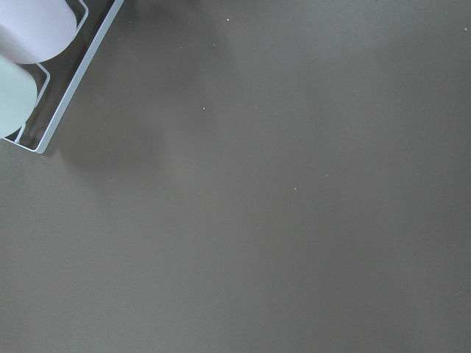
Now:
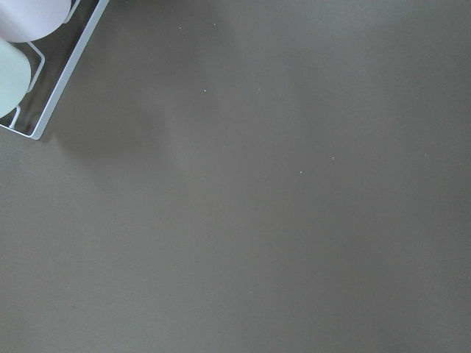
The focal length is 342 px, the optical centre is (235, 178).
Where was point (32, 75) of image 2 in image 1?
[38, 93]
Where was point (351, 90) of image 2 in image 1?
[346, 109]
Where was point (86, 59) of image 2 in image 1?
[90, 76]
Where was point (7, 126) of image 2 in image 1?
[13, 141]
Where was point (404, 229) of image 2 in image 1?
[397, 245]
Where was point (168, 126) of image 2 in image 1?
[167, 141]
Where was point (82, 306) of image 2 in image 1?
[81, 316]
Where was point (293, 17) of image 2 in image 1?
[290, 37]
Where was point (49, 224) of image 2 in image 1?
[51, 236]
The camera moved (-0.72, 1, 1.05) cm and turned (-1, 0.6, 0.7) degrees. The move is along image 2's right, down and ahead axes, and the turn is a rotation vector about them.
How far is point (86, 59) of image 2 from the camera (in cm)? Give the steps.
Match in image 1: (90, 76)
Lens distortion: small
Without the rotation = (90, 76) rotated by (1, -0.6, -0.7) degrees = (84, 71)
Parallax in y = 71 - 59 = 12 px
Pixels from centre = 71 - 178 = -107 px
Depth = (focal length * move down - pixels from centre * move ahead) / parallax = (342 * 1 - (-107) * 1.05) / 12 = (342 - (-112.35)) / 12 = 454.35 / 12 = 37.9 cm
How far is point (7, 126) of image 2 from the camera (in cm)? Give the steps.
Match in image 1: (13, 141)
Lens distortion: small
Without the rotation = (13, 141) rotated by (1, -0.6, -0.7) degrees = (7, 137)
Parallax in y = 137 - 126 = 11 px
Pixels from centre = 137 - 178 = -41 px
Depth = (focal length * move down - pixels from centre * move ahead) / parallax = (342 * 1 - (-41) * 1.05) / 11 = (342 - (-43.05)) / 11 = 385.05 / 11 = 35.0 cm
